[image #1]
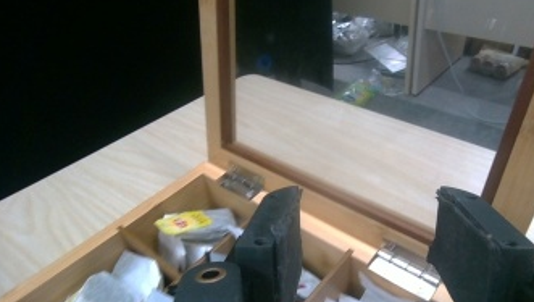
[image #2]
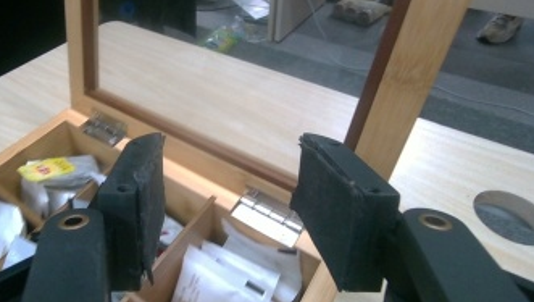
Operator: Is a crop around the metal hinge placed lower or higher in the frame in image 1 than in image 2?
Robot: lower
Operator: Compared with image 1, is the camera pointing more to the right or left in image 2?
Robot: right
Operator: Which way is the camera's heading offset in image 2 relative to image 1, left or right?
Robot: right
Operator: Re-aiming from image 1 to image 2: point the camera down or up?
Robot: down
